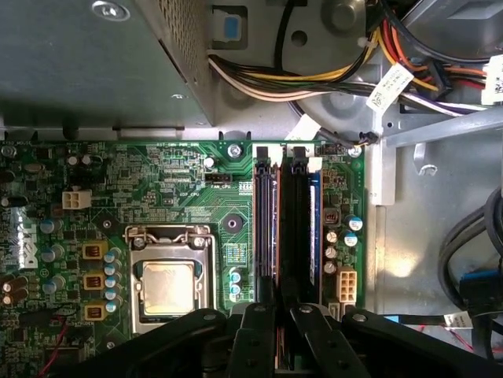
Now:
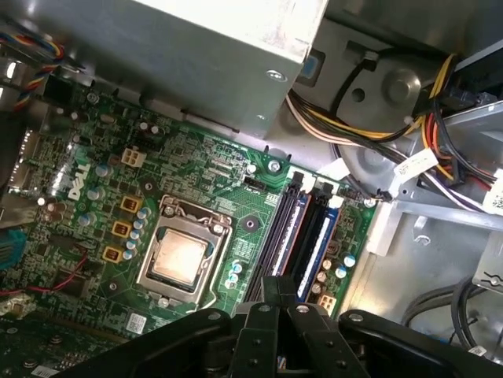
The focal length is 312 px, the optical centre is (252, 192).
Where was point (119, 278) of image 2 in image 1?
[113, 334]
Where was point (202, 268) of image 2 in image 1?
[197, 291]
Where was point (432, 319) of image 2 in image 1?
[472, 251]
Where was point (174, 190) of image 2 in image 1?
[136, 218]
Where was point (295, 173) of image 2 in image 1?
[258, 149]
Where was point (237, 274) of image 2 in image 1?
[238, 283]
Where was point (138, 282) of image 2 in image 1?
[135, 331]
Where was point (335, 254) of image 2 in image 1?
[338, 222]
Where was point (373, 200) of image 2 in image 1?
[358, 147]
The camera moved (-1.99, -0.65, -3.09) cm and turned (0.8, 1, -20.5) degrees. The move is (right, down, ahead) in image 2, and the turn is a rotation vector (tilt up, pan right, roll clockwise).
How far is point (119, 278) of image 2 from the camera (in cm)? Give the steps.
Match in image 1: (113, 334)
Lens distortion: small
With the camera's turn undone = (113, 334) rotated by (-0.8, -1, 20.5) degrees = (63, 281)
Disparity in x = 63 - 119 = -56 px
Pixels from centre = 63 - 252 = -189 px
Depth = (focal length * move right - pixels from centre * move ahead) / disparity = (312 * (-1.99) - (-189) * (-3.09)) / (-56) = (-620.88 - 584.01) / (-56) = -1204.89 / (-56) = 21.5 cm
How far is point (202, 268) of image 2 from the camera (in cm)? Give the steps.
Match in image 1: (197, 291)
Lens distortion: small
With the camera's turn undone = (197, 291) rotated by (-0.8, -1, 20.5) degrees = (159, 269)
Disparity in x = 159 - 202 = -43 px
Pixels from centre = 159 - 252 = -93 px
Depth = (focal length * move right - pixels from centre * move ahead) / disparity = (312 * (-1.99) - (-93) * (-3.09)) / (-43) = (-620.88 - 287.37) / (-43) = -908.25 / (-43) = 21.1 cm
